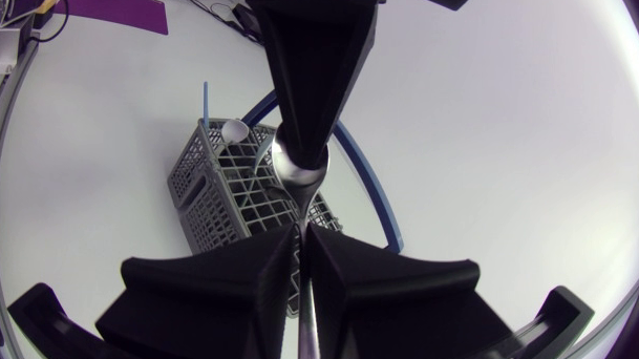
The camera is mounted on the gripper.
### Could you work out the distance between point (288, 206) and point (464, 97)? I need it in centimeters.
65.8 cm.

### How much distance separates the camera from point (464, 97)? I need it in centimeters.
60.6 cm.

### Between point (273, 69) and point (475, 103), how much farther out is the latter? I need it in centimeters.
49.4 cm.

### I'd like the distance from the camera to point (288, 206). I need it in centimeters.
25.8 cm.

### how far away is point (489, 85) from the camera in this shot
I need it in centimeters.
55.6 cm.

